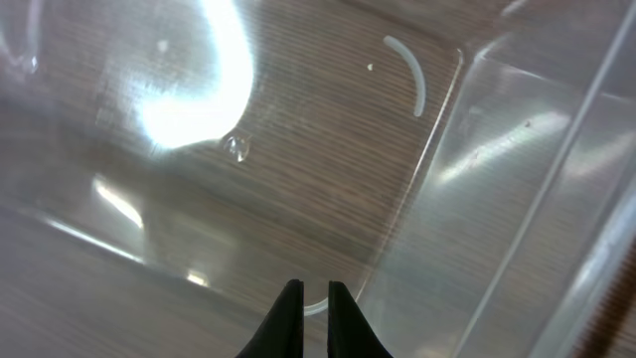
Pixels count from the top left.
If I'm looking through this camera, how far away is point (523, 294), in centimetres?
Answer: 15.6 centimetres
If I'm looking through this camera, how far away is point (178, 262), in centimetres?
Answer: 17.6 centimetres
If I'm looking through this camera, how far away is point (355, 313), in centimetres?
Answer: 7.1 centimetres
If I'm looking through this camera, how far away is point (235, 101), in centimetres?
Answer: 16.0 centimetres
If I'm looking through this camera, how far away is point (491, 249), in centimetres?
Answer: 15.5 centimetres
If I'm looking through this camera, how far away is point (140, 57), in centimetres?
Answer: 16.3 centimetres
